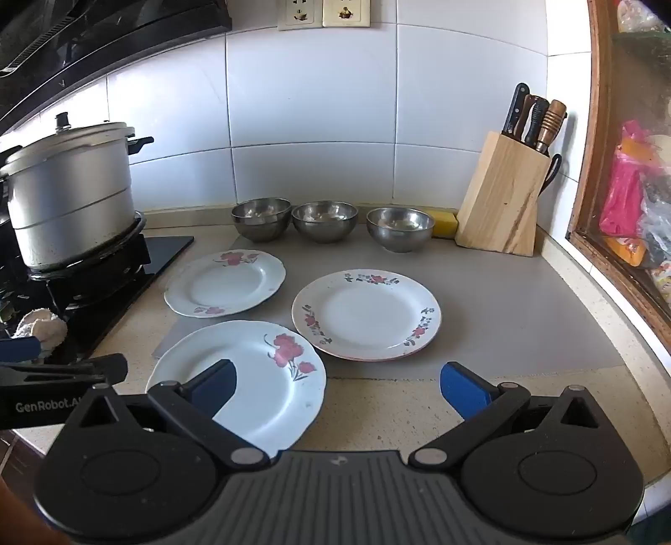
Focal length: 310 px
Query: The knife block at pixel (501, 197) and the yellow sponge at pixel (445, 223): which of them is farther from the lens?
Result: yellow sponge
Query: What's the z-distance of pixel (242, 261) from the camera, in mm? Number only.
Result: 461
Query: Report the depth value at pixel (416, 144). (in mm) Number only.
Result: 533
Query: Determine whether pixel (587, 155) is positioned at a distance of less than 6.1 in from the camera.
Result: no
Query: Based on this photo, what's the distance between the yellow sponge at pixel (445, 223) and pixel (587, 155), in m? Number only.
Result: 0.298
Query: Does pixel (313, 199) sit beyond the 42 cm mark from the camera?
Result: yes
